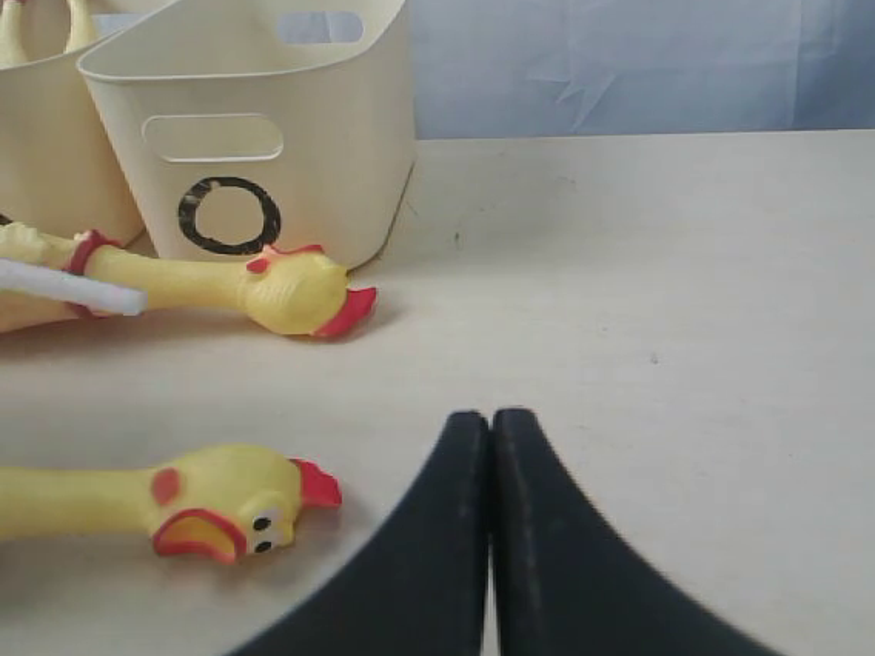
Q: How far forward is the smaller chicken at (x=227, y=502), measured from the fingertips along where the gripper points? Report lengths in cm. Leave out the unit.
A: 15.3
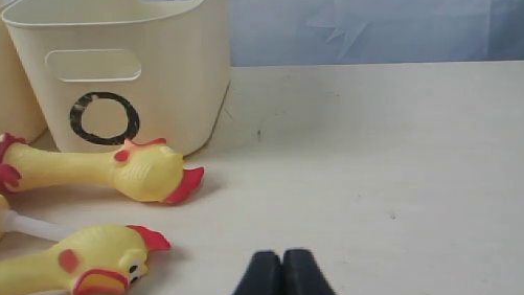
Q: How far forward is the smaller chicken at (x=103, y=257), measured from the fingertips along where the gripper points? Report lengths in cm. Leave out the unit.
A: 19.5
